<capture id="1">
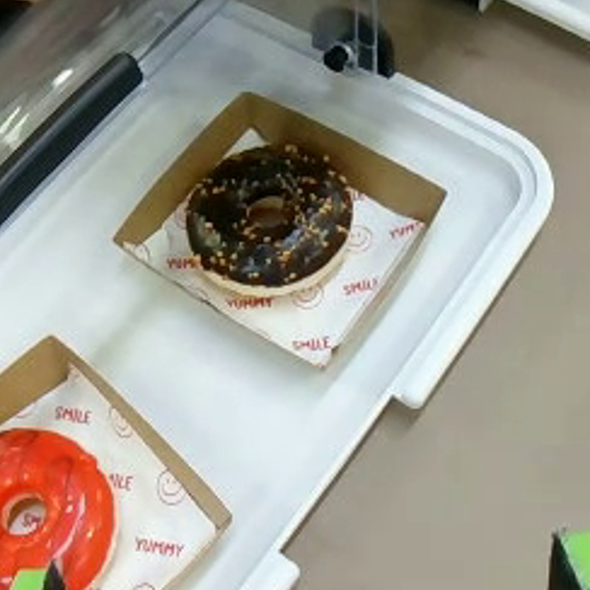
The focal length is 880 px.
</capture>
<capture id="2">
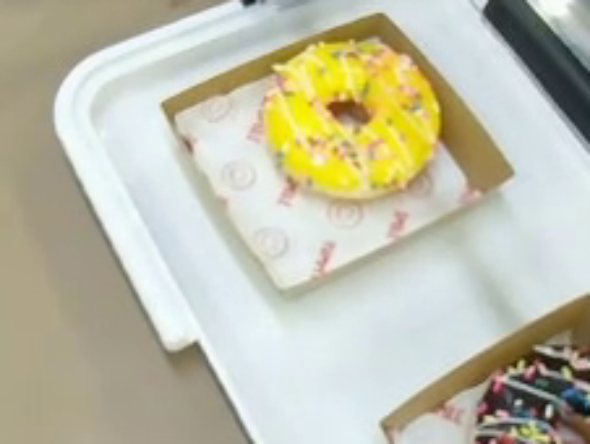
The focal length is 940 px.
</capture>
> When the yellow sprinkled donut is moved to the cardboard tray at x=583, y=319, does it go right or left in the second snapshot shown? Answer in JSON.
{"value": "right"}
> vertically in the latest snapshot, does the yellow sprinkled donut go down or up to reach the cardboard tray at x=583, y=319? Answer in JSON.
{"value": "down"}
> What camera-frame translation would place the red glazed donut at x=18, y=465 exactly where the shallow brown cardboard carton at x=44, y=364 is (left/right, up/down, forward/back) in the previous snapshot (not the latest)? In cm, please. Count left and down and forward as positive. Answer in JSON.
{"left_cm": -0.6, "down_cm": -4.9, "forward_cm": 3.3}
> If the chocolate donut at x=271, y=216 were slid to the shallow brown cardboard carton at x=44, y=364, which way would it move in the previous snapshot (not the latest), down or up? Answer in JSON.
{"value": "down"}
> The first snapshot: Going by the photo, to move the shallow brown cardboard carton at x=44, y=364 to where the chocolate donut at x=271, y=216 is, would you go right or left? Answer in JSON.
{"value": "right"}
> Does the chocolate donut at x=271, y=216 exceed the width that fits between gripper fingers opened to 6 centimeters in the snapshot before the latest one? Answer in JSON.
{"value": true}
